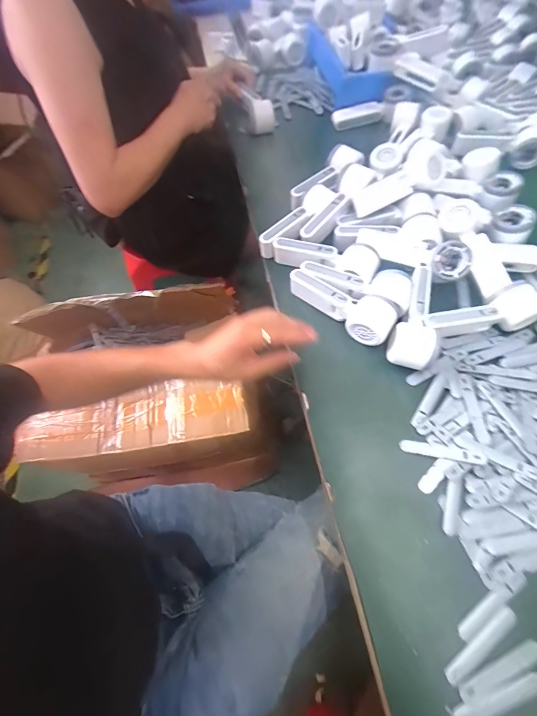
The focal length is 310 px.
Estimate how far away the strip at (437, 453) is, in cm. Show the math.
Edges: (399, 444), (485, 459)
Actual span ≈ 11.1 cm
Apparent span = √((485 − 399)² + (459 − 444)²) = 87 px
Depth = focal length × actual span ÷ apparent span = 310 × 11.1 ÷ 87 = 39.6 cm
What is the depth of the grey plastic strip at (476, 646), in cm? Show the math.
Edges: (514, 612), (448, 681)
Actual span ≈ 9.6 cm
Apparent span = √((514 − 448)² + (681 − 612)²) = 95 px
Depth = focal length × actual span ÷ apparent span = 310 × 9.6 ÷ 95 = 31.3 cm
